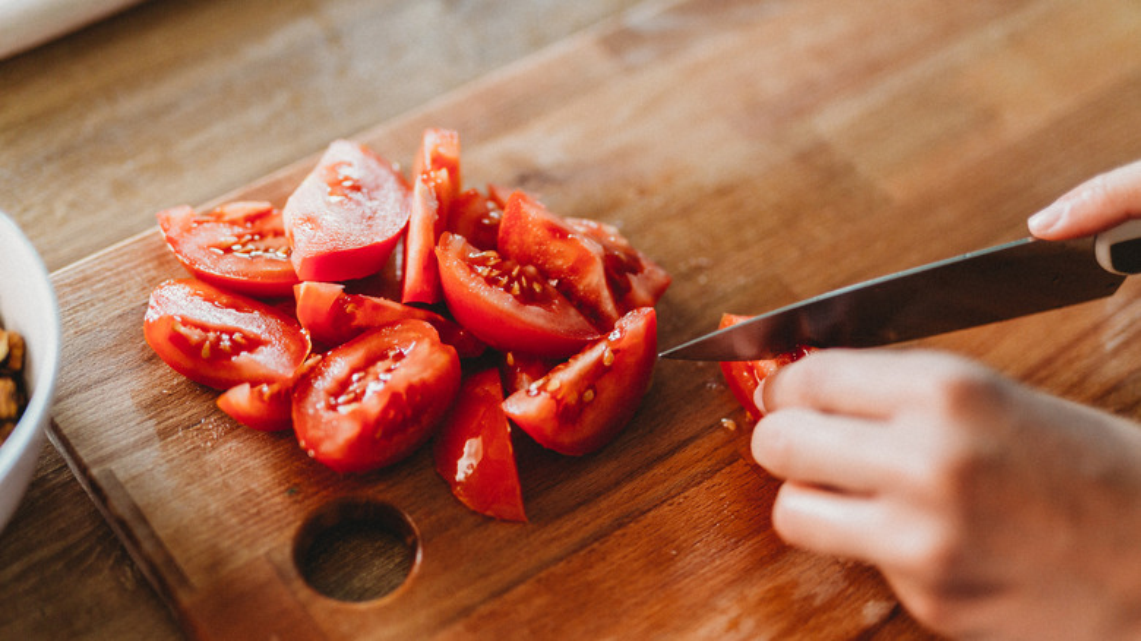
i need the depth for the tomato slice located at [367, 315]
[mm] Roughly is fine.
387 millimeters
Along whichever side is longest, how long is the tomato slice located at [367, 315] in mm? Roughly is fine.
60 millimeters
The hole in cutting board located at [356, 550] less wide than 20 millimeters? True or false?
false
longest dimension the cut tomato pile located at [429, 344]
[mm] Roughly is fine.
160 millimeters
